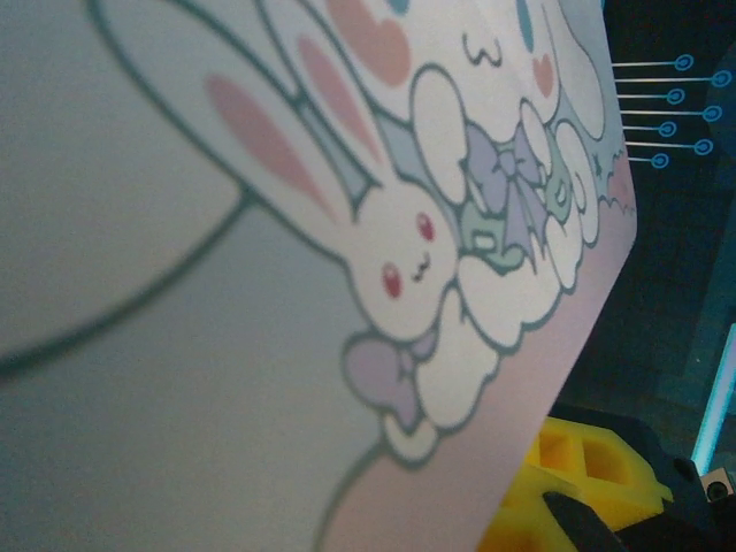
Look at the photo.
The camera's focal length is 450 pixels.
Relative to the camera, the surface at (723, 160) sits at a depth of 504 mm.
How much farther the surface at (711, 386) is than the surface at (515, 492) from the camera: 473 mm.
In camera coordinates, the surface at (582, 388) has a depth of 618 mm.
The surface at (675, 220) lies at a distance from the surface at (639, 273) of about 75 mm.
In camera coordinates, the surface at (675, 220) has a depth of 536 mm.
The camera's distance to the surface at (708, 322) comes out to 529 mm.
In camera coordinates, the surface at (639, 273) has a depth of 564 mm.
